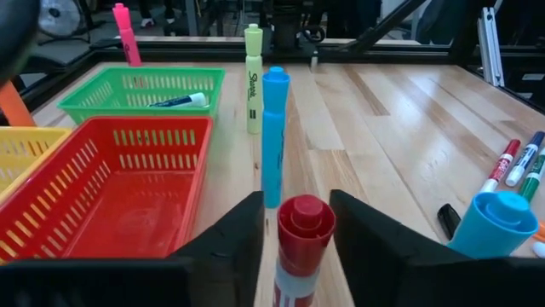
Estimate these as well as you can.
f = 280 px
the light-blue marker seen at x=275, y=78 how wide 1.6 cm
